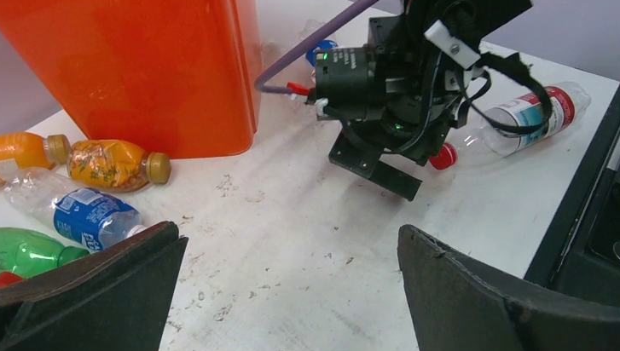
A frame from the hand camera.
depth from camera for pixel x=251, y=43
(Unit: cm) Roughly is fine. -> Looks like 50 centimeters.
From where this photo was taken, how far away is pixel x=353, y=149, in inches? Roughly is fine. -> Its depth is about 15 inches.
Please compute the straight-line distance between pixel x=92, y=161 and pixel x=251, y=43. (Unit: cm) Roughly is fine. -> Around 26 centimeters, point to point.
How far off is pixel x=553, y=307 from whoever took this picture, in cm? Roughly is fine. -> Its depth is about 7 centimeters.
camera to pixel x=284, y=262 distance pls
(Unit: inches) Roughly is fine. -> About 16 inches.
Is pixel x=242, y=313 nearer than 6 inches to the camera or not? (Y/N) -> N
